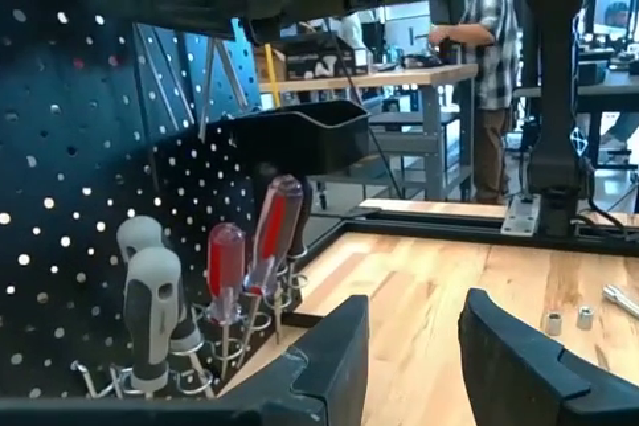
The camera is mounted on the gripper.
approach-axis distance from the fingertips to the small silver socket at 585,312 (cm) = 33
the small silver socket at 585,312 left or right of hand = right
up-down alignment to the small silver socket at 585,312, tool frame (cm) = down: 19
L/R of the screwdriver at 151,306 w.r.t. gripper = left
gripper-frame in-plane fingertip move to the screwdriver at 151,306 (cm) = left: 13, down: 5
